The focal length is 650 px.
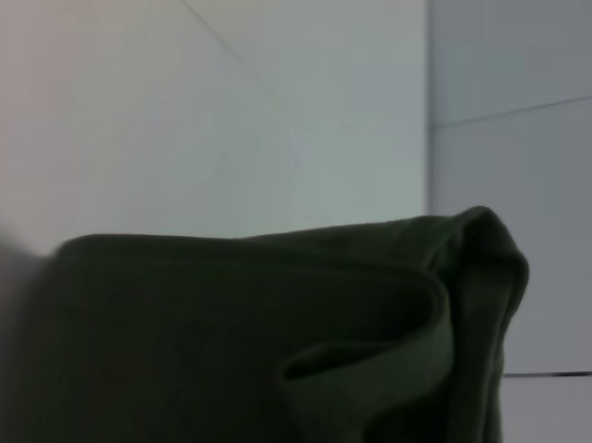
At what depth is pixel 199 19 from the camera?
453 mm

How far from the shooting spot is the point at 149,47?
0.398 metres

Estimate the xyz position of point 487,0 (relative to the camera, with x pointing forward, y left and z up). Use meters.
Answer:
(1.024, -0.290, 0.337)

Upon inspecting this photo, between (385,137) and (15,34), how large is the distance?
1.926 ft

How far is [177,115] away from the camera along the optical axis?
1.364 ft

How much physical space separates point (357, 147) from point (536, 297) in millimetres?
338

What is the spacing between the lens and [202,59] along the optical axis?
1.481 ft

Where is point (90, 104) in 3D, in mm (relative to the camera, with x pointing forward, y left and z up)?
(343, 108, 61)

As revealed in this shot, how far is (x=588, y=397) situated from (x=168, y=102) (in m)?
0.666

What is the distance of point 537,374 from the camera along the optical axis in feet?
2.783

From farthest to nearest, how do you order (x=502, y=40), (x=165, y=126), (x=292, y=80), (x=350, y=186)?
(x=502, y=40) > (x=350, y=186) > (x=292, y=80) > (x=165, y=126)

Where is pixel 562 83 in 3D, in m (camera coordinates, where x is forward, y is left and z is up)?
(0.937, -0.370, 0.193)

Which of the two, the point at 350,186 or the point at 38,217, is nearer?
the point at 38,217

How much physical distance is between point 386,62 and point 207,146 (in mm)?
495

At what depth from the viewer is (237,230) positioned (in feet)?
1.533

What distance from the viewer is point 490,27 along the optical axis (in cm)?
101.1

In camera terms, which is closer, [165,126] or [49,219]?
[49,219]

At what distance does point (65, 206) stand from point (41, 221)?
0.017 m

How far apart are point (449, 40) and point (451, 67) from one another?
4.7 centimetres

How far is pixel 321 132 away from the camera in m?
0.638

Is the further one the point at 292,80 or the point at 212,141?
the point at 292,80

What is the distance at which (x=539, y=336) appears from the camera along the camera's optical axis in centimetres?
86.0

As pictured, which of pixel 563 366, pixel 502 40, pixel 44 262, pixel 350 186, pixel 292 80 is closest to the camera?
pixel 44 262
